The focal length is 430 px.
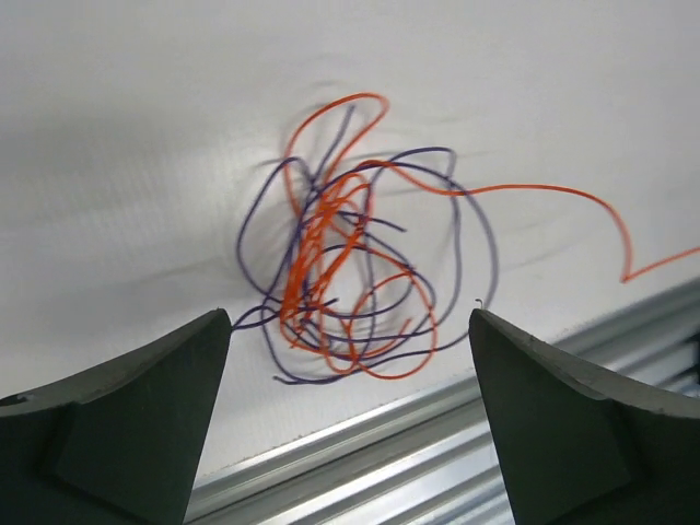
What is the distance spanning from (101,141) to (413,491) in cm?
26.2

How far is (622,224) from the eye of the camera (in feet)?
0.947

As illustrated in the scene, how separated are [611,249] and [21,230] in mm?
339

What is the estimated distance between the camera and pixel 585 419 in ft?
0.241

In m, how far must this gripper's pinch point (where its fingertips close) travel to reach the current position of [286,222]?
0.074

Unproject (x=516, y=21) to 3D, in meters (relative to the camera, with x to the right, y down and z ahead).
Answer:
(0.100, -0.139, 0.229)

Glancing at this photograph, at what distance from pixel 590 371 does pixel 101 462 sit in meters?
0.096

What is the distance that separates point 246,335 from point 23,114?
0.417 feet

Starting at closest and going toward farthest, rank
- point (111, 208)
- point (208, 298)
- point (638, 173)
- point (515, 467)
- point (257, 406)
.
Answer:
point (515, 467) → point (111, 208) → point (208, 298) → point (257, 406) → point (638, 173)

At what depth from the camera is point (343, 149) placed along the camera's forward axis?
209 millimetres

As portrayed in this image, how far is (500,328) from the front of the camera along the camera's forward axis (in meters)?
0.119

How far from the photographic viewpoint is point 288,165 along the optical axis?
201 millimetres

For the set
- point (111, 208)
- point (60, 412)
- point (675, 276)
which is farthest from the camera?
point (675, 276)

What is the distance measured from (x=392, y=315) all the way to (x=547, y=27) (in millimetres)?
187

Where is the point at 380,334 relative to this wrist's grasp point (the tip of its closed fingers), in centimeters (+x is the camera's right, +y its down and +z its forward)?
(2.6, 1.7, 8.9)

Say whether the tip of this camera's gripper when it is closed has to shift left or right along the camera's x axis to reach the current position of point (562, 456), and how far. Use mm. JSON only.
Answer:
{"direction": "right", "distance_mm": 46}

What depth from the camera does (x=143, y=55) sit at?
0.172m

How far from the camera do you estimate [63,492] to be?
67 millimetres

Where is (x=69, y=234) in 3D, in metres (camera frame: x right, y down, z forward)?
(-0.110, -0.016, 0.176)

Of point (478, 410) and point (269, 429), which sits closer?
point (269, 429)

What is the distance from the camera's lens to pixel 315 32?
0.194 metres

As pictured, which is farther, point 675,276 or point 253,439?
point 675,276

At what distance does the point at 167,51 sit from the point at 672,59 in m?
0.314

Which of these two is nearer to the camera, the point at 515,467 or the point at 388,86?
the point at 515,467

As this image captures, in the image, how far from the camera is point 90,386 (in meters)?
0.082

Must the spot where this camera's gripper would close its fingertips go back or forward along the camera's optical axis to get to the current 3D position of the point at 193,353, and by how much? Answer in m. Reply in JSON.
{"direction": "back", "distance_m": 0.033}

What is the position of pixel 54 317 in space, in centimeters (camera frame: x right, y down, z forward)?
(-11.8, 1.9, 18.0)
